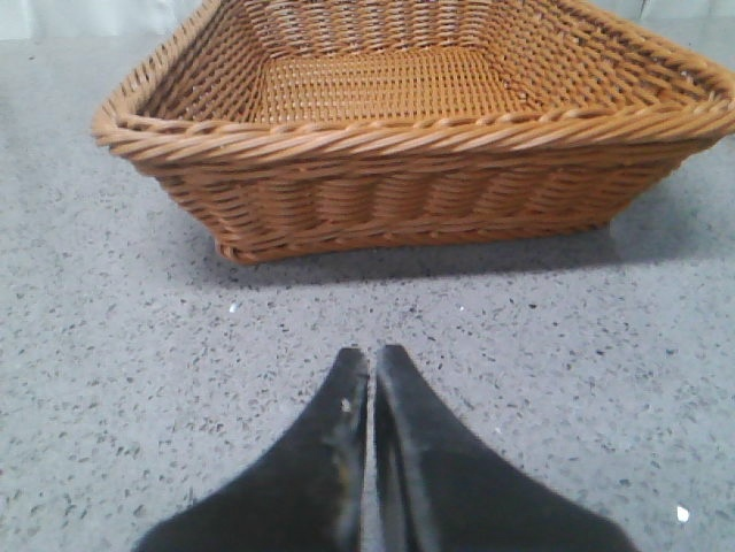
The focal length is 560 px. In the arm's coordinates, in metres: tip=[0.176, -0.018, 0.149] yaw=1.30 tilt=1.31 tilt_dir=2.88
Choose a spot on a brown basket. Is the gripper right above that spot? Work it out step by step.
Brown basket: at (327, 125)
Spot straight below the gripper: (363, 534)
Error right in the picture ~ -0.012 m
Error up in the picture ~ 0.100 m
Picture right, in the arm's axes = (cos(yaw), sin(yaw)) = (cos(1.30), sin(1.30)) = (0.267, 0.964)
Picture up, in the arm's axes = (-sin(yaw), cos(yaw)) = (-0.964, 0.267)
Move = error right * picture right + error up * picture up = -0.012 * (0.267, 0.964) + 0.100 * (-0.964, 0.267) = (-0.100, 0.015) m
New position = tip + move = (0.176, -0.018) + (-0.100, 0.015) = (0.076, -0.003) m
Distance to move = sqrt((-0.100)**2 + 0.015**2) = 0.101 m
Lined up (within 0.02 m)? 0.101 >= 0.02, so no
